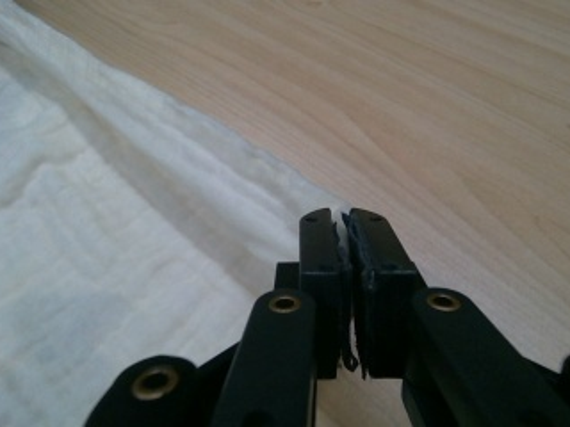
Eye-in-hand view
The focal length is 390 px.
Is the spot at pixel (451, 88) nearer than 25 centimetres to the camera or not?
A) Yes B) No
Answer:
A
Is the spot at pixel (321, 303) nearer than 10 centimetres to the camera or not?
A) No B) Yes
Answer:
B
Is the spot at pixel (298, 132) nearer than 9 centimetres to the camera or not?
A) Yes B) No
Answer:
B
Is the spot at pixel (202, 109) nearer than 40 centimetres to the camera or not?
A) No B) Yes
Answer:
B
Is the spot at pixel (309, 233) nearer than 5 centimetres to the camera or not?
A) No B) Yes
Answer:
A
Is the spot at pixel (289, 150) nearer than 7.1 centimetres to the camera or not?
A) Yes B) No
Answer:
B
